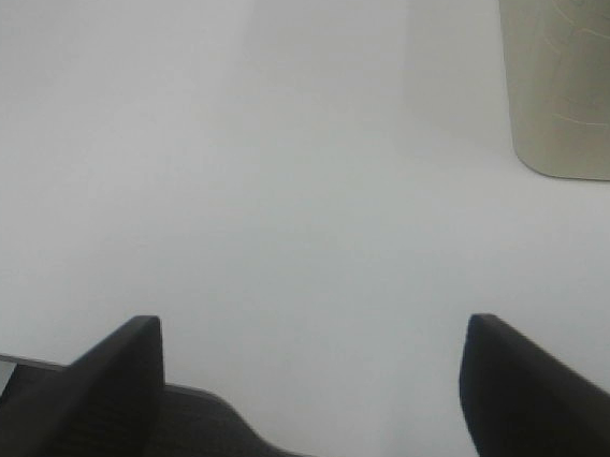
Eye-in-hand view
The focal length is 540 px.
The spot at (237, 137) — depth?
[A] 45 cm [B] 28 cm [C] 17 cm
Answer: [A] 45 cm
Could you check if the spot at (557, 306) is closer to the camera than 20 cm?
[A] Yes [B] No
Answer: [B] No
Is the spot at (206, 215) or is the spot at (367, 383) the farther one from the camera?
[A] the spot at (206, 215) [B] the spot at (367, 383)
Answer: [A] the spot at (206, 215)
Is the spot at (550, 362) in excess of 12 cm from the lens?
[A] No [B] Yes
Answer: [A] No
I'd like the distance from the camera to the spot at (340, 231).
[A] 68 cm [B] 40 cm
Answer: [B] 40 cm
